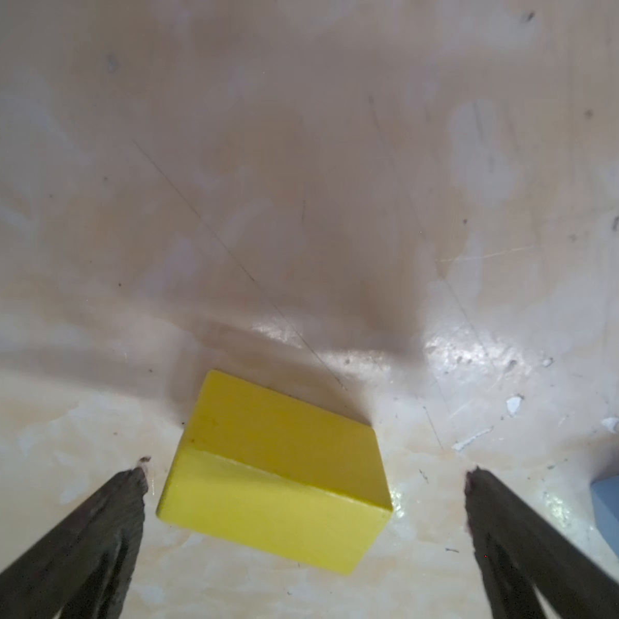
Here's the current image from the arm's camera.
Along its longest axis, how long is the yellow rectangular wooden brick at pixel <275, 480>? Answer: 2.3 inches
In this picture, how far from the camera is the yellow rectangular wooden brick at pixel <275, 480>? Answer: 3.4 inches
